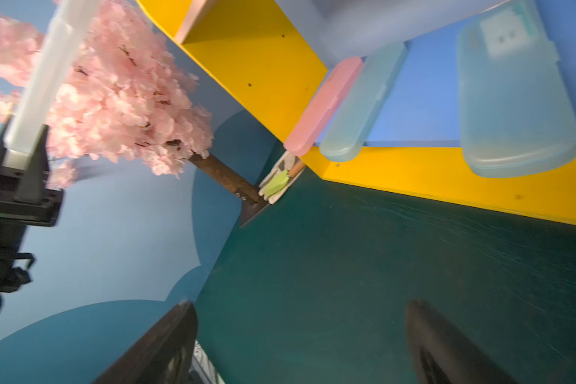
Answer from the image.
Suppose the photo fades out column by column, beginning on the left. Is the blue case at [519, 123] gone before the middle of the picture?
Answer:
no
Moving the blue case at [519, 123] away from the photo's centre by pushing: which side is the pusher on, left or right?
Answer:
left
